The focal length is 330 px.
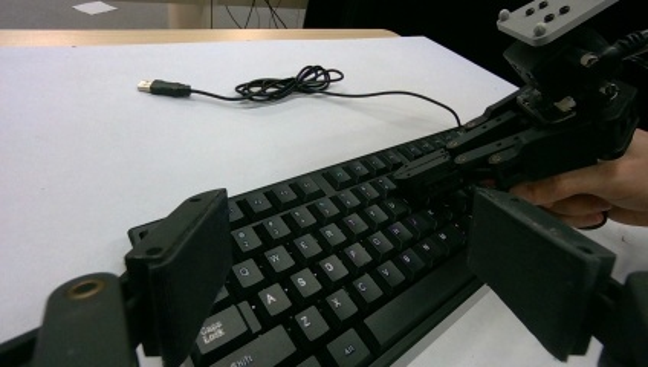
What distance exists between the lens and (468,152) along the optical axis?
0.24 metres

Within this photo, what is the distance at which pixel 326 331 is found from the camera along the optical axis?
0.511 feet

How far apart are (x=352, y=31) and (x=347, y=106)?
0.35m

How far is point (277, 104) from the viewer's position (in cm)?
34.1

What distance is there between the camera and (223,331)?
0.15 m

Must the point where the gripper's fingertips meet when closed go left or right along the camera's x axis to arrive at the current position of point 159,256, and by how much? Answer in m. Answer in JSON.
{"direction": "left", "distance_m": 0.042}

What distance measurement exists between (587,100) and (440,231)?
0.11m

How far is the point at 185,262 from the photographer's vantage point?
2.82 inches

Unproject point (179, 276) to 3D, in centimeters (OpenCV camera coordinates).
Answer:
(-3.0, 1.9, 6.9)

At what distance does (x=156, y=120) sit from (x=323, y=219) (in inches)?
6.83

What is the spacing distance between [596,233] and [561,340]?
0.31 meters

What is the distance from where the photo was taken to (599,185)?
197mm

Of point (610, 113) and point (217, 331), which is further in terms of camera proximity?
point (610, 113)

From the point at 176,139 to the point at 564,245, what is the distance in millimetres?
262

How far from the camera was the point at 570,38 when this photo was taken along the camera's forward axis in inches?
6.84

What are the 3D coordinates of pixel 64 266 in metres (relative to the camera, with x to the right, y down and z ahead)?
(-0.133, 0.043, 0.170)

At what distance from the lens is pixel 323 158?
0.29 m

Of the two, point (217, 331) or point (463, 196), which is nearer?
point (217, 331)

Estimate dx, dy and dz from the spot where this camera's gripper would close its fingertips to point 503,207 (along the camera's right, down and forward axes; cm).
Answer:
(3.6, -0.1, -2.9)

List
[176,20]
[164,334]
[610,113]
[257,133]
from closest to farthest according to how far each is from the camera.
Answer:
[164,334] < [610,113] < [257,133] < [176,20]

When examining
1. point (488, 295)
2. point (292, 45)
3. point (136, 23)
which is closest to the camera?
point (488, 295)

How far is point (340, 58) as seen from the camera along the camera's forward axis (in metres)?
0.47

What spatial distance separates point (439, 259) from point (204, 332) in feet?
0.47

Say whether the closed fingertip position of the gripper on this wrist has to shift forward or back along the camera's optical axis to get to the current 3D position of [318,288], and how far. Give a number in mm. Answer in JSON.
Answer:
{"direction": "forward", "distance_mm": 58}

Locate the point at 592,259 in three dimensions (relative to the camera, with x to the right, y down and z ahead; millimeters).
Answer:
(51, 14, 62)

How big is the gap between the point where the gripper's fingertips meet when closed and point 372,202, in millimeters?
121

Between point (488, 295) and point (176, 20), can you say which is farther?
point (176, 20)
